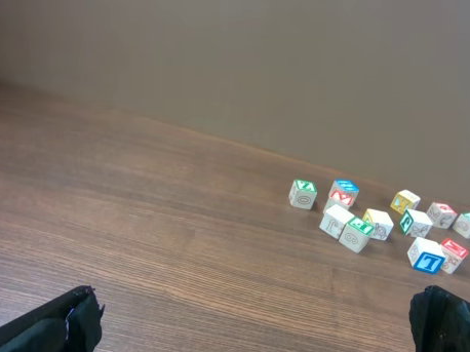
**To widen the gap between the green-faced cube at (303, 194) and the small red-faced pale wooden cube at (456, 251) by moving only the small red-faced pale wooden cube at (456, 251), should it be shoved left or right in the image? Answer in JSON.**
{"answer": "right"}

**From the camera's perspective, is 'to the right of the small red-faced pale wooden cube at (456, 251)' a wrong description of where the green-faced cube at (303, 194) is? Answer in JSON.**
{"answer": "yes"}

**If this image were a map with north pointing up, which of the small red-faced pale wooden cube at (456, 251) or the green-faced cube at (303, 194) would lie further north? Answer in JSON.**
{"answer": "the green-faced cube"}

